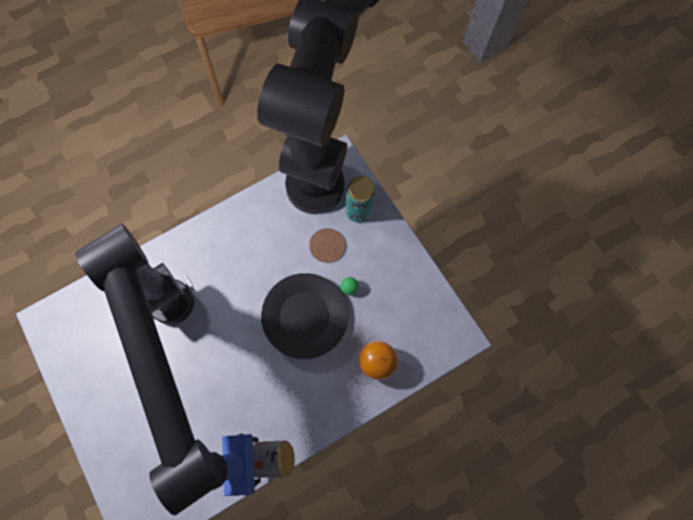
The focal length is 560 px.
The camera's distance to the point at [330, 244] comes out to 133 centimetres.
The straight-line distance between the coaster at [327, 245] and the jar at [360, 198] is 16 centimetres.
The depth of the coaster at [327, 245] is 133 centimetres.
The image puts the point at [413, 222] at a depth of 221 centimetres.
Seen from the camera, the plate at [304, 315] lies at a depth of 128 centimetres.
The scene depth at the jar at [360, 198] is 122 centimetres.
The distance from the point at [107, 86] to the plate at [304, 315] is 167 centimetres.
